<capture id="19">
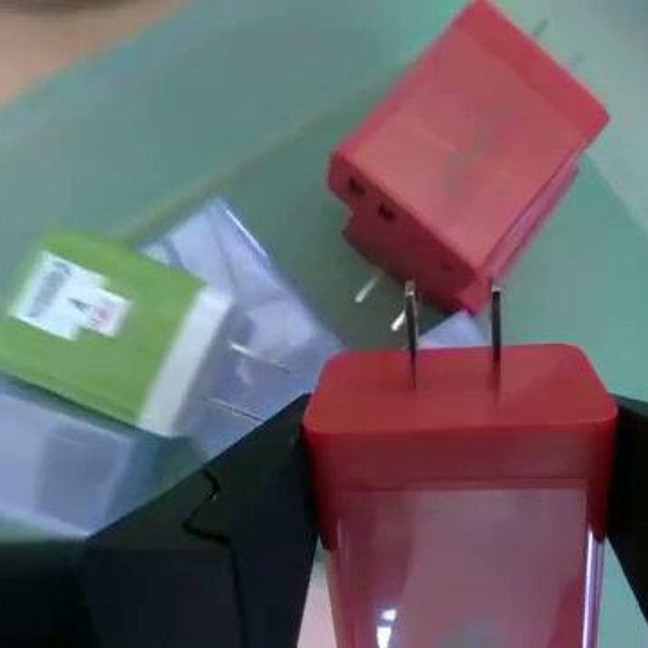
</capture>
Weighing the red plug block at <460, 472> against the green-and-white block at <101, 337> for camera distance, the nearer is the red plug block.
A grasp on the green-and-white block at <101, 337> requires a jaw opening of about 3.8 cm.
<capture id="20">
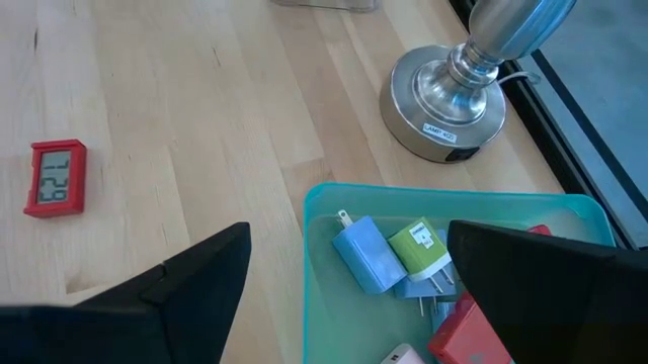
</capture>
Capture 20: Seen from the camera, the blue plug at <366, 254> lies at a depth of 25.2 cm.
